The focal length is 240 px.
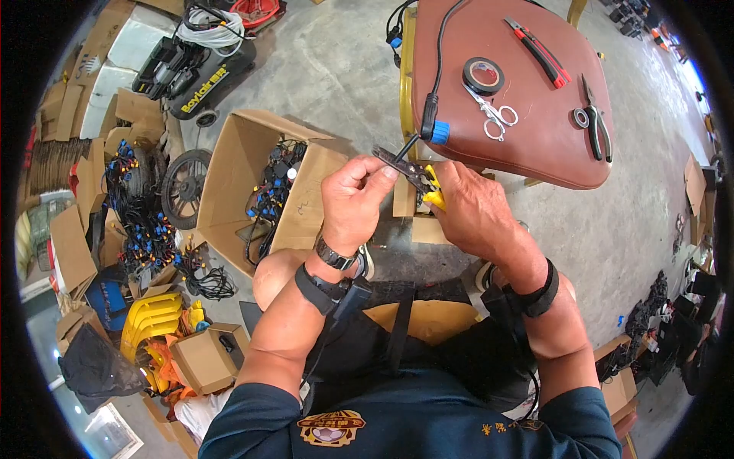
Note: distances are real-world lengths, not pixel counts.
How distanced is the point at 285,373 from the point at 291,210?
1.227 feet

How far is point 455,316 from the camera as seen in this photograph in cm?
48.6

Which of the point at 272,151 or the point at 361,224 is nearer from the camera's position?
the point at 361,224

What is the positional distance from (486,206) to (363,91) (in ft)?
2.272

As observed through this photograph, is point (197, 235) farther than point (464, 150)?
Yes

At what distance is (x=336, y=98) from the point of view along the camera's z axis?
739 millimetres

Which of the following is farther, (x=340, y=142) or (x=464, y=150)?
(x=340, y=142)

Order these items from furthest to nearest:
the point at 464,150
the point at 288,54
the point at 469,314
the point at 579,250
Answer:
the point at 288,54 > the point at 579,250 > the point at 469,314 > the point at 464,150

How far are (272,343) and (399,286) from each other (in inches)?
20.48

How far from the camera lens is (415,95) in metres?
0.296

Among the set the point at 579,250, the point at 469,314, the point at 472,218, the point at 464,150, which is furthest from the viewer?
the point at 579,250

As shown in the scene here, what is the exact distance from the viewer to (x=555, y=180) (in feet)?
0.898

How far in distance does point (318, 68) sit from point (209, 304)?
52.79 inches

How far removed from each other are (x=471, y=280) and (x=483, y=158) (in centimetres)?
54.6

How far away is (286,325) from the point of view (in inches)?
11.43

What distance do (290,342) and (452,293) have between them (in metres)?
0.527

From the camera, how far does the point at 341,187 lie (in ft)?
0.820

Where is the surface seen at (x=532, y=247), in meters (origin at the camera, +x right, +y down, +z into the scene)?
(0.186, 0.016, 0.228)

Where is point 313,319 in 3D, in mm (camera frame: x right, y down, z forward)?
(-83, 119, 305)

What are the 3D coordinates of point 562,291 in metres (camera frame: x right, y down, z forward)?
(0.239, 0.073, 0.219)

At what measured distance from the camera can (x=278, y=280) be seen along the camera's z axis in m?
0.352

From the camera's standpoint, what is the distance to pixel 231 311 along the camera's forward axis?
40.61 inches

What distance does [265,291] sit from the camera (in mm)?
349
